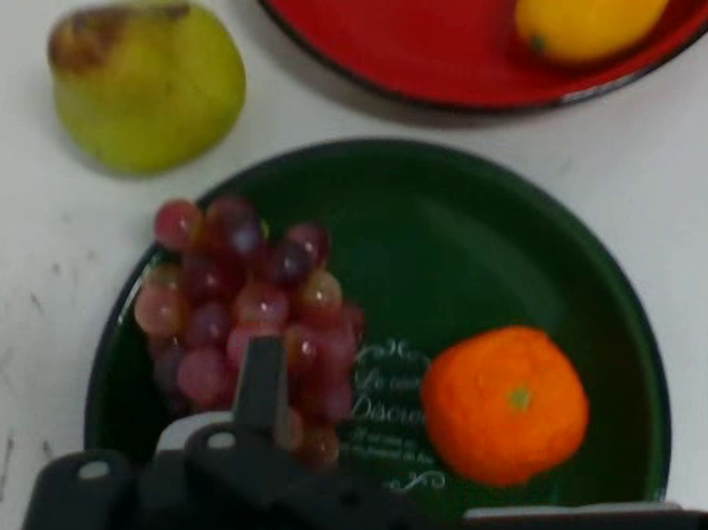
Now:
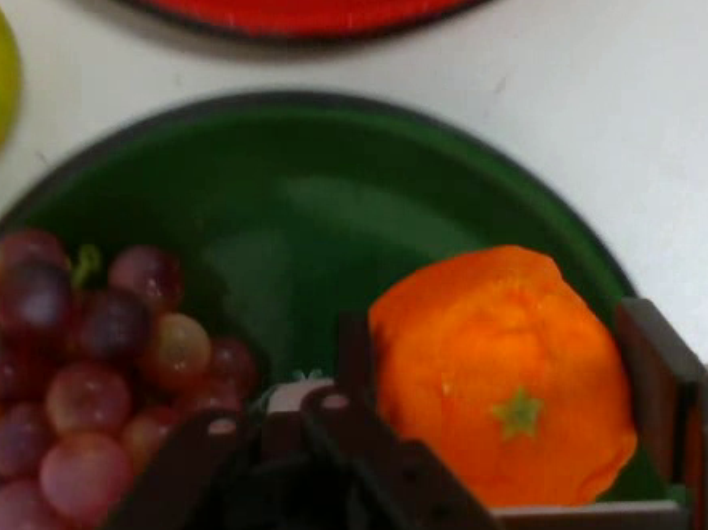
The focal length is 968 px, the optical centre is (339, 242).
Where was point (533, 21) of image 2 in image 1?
[592, 130]
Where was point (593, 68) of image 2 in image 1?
[629, 168]
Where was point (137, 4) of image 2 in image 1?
[335, 66]
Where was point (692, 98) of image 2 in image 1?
[694, 200]
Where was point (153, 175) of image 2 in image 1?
[318, 182]
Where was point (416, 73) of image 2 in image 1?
[507, 150]
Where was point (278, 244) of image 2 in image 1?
[392, 246]
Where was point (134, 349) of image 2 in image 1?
[295, 282]
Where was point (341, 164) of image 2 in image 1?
[447, 197]
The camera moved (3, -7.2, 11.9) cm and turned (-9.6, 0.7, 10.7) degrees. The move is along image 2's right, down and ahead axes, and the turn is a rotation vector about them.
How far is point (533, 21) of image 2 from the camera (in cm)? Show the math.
Same point in image 1: (592, 130)
Lens distortion: small
Without the rotation = (592, 130) rotated by (9.6, -0.7, -10.7) degrees = (547, -84)
Shift in y = -84 - 21 = -105 px
Pixels from centre = -84 - 242 = -326 px
Depth = (focal length · move down - pixels from centre · move ahead) / shift = (968 · (-7.2) - (-326) · 11.9) / (-105) = (-6969.6 - (-3879.4)) / (-105) = -3090.2 / (-105) = 29.4 cm
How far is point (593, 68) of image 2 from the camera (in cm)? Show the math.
Same point in image 1: (629, 168)
Lens distortion: small
Without the rotation = (629, 168) rotated by (9.6, -0.7, -10.7) degrees = (591, -51)
Shift in y = -51 - 68 = -119 px
Pixels from centre = -51 - 242 = -293 px
Depth = (focal length · move down - pixels from centre · move ahead) / shift = (968 · (-7.2) - (-293) · 11.9) / (-119) = (-6969.6 - (-3486.7)) / (-119) = -3482.9 / (-119) = 29.3 cm
